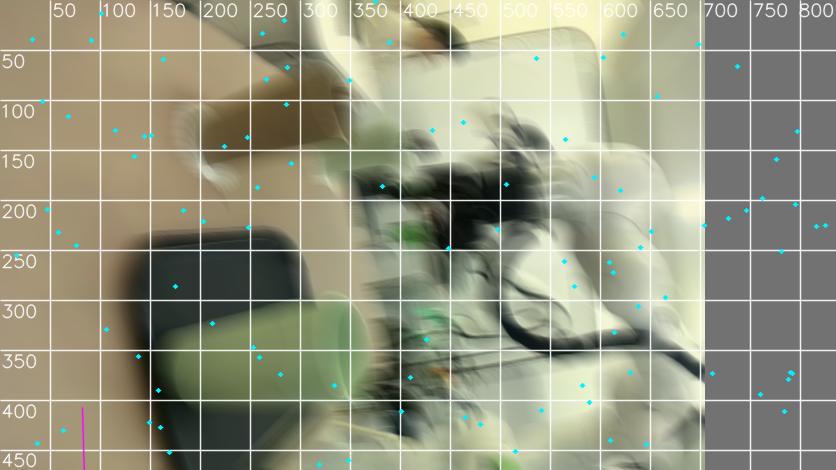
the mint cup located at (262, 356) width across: 7.3 cm
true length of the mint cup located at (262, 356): 17.1 cm
